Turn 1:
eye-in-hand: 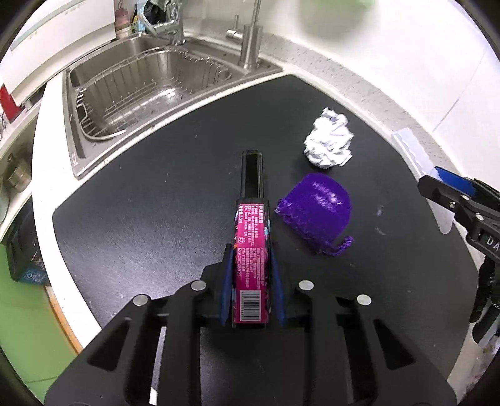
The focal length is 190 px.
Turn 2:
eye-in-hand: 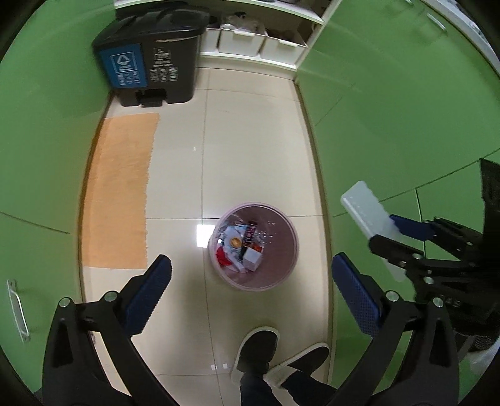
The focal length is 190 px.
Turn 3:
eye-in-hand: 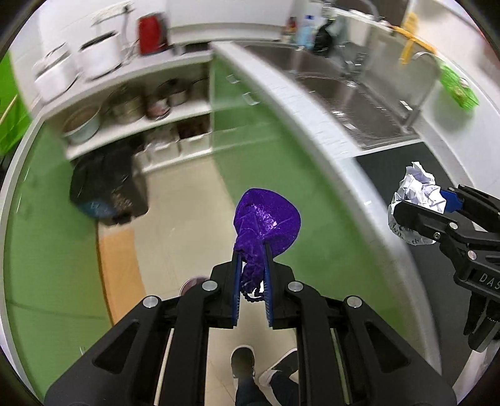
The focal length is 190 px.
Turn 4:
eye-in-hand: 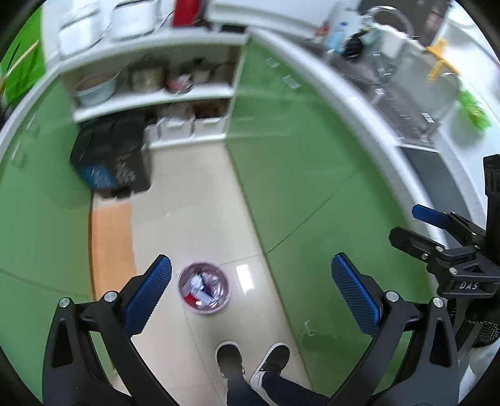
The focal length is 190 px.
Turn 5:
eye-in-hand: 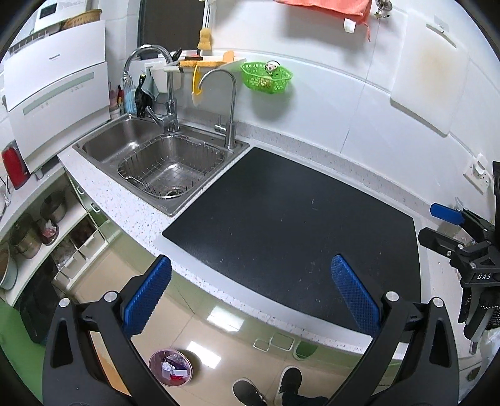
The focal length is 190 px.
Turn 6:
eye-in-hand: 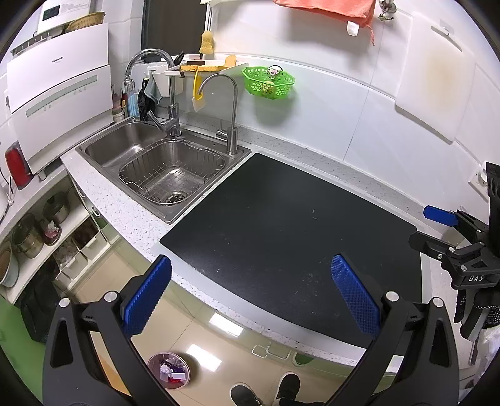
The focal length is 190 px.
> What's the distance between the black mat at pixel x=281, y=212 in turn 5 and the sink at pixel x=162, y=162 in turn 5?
The distance is about 54.1 cm.
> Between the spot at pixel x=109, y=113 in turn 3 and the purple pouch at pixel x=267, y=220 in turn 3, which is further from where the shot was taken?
The spot at pixel x=109, y=113 in turn 3 is further away.
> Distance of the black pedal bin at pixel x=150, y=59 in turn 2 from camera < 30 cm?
nope
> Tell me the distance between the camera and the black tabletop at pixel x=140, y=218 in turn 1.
It's about 15.2 cm away.
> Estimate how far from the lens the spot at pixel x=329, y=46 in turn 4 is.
Maybe 73.1 cm.
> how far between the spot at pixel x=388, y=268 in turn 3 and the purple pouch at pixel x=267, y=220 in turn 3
Best guess: 23.1 cm.
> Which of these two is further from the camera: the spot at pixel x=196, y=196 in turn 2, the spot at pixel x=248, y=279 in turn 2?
Farther: the spot at pixel x=196, y=196 in turn 2
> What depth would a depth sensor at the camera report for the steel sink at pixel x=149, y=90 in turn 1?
Estimated at 42.4 cm.
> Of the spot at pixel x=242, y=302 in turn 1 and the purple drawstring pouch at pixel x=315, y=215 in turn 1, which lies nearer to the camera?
The spot at pixel x=242, y=302 in turn 1 is closer to the camera.
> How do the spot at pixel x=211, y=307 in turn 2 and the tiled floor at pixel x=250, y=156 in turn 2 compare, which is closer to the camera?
The spot at pixel x=211, y=307 in turn 2 is closer.
